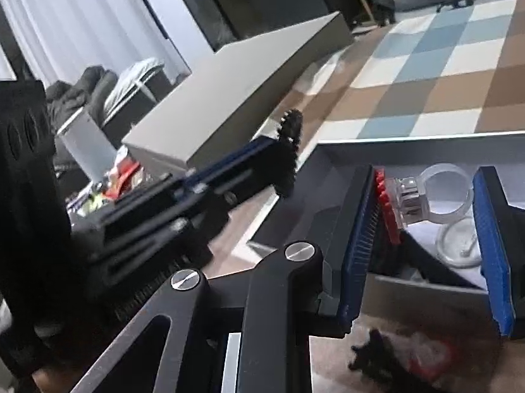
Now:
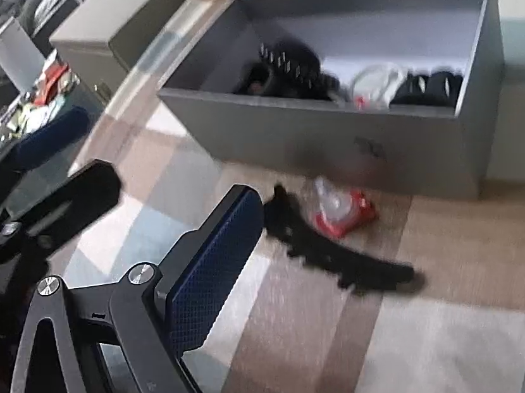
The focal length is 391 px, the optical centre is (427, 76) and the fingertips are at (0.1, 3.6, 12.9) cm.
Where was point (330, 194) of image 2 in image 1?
[425, 343]
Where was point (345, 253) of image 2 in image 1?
out of view
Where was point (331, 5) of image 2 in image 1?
[414, 155]
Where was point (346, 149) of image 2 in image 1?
[442, 311]
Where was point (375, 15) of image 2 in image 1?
[458, 166]
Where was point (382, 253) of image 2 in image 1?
out of view
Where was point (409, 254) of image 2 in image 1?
out of view
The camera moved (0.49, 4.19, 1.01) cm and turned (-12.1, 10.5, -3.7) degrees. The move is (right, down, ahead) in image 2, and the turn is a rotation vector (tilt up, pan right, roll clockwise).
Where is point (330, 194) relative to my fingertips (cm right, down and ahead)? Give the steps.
In image 1: (425, 343)
Lens distortion: too large to triangulate
Estimated depth ~ 17.6 cm
Right of the camera ~ -4.6 cm
Down from the camera ~ 5.6 cm
Offset = (right, down, depth) - fingertips = (-4.6, 5.6, 17.6) - (0.1, 3.6, 12.9) = (-4.7, 2.0, 4.7) cm
Would closing now pinch that exact spot? no
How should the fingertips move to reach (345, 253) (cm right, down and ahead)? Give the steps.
In image 1: out of view, so can't triangulate
Estimated depth ~ 15.5 cm
Right of the camera ~ -3.6 cm
Down from the camera ~ 7.7 cm
Offset = (right, down, depth) - fingertips = (-3.6, 7.7, 15.5) - (0.1, 3.6, 12.9) = (-3.7, 4.1, 2.6) cm
Would closing now pinch that exact spot? no
